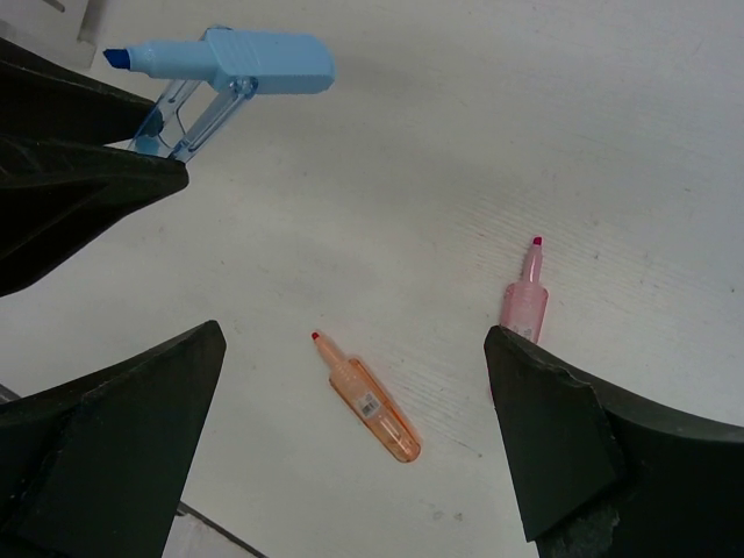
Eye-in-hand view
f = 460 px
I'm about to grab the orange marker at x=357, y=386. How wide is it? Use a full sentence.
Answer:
A gripper closing on the orange marker at x=357, y=386 needs an opening of about 0.028 metres.
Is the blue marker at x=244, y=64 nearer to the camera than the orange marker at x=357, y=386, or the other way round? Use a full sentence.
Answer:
When the orange marker at x=357, y=386 and the blue marker at x=244, y=64 are compared by distance to the camera, the closer is the blue marker.
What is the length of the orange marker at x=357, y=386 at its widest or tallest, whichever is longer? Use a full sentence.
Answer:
Taking its longest dimension, the orange marker at x=357, y=386 measures about 0.117 metres.
